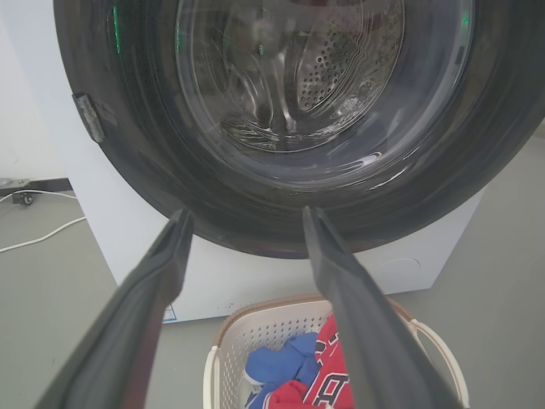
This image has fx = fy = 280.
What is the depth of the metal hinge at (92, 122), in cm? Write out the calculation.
Physical size ~ 4.8 cm
Endpoints: (79, 93), (101, 142)
Size in pixels = sqrt((101 - 79)**2 + (142 - 93)**2) = 54 px
Depth = focal length * physical size / size in pixels = 280 * 4.8 / 54 = 24.9 cm
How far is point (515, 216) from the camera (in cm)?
81.6
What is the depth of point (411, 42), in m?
0.335
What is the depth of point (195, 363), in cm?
49.8
